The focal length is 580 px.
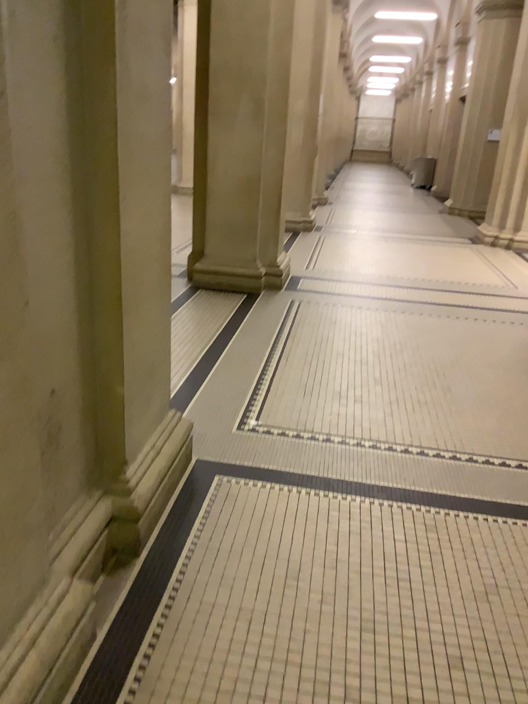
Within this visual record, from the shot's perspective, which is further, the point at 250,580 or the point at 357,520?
the point at 357,520

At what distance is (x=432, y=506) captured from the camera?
2549 millimetres

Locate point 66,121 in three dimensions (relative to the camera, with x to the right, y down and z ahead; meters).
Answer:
(-0.54, -0.61, 1.61)

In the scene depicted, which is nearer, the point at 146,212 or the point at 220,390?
the point at 146,212

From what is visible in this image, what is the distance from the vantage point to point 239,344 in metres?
4.29

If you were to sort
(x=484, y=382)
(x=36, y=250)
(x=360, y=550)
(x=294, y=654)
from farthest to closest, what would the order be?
1. (x=484, y=382)
2. (x=360, y=550)
3. (x=294, y=654)
4. (x=36, y=250)

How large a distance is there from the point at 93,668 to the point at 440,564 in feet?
4.17

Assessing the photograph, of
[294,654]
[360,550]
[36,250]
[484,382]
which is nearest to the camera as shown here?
[36,250]

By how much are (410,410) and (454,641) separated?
1.70 metres

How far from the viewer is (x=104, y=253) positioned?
186cm

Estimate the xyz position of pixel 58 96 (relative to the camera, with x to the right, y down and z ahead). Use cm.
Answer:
(-54, -65, 154)

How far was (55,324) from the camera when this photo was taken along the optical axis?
1657 mm

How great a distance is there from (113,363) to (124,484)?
0.48 meters

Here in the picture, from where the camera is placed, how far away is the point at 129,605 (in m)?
1.90

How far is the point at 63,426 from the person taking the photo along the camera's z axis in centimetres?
179

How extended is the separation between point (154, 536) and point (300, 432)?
43.4 inches

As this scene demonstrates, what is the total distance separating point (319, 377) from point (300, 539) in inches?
64.6

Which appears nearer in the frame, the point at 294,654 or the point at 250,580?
the point at 294,654

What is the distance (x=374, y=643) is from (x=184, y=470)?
1166 mm

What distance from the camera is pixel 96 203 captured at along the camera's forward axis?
180 centimetres

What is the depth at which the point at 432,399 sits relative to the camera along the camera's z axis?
11.8ft

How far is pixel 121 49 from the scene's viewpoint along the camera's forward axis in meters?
1.72

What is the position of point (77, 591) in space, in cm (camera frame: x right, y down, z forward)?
(-53, 71, 167)
